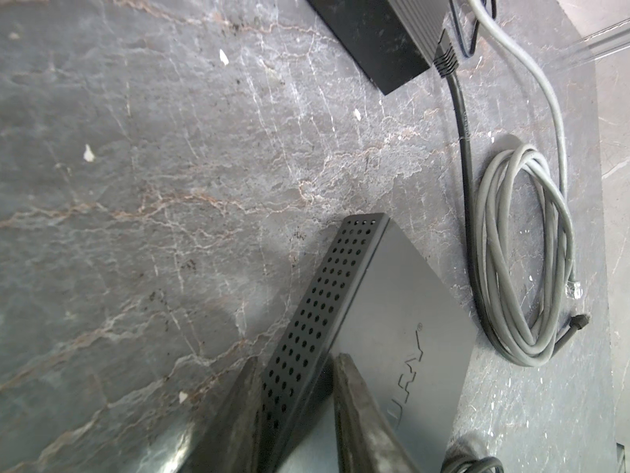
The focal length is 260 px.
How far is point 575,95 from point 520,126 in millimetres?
250

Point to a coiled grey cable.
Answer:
(523, 254)

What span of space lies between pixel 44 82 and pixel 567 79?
0.575 metres

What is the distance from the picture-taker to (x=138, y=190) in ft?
0.269

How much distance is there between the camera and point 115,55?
7.7cm

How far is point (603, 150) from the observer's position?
21.82 inches

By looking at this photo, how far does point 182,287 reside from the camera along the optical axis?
0.296ft

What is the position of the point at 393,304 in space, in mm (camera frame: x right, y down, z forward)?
(33, 27, 117)

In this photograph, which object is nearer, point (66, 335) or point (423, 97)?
point (66, 335)

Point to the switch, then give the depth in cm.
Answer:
(392,311), 11.6 cm

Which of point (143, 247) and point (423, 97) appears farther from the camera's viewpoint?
point (423, 97)

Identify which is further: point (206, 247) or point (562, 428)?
point (562, 428)

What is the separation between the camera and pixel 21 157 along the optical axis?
66mm

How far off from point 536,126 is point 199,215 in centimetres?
38.0

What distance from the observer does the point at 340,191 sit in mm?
134

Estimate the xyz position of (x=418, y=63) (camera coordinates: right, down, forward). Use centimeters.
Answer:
(4.9, -7.7, 12.6)

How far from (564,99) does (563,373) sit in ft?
1.116

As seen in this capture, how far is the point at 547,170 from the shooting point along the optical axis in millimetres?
285

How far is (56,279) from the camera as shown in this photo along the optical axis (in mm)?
71
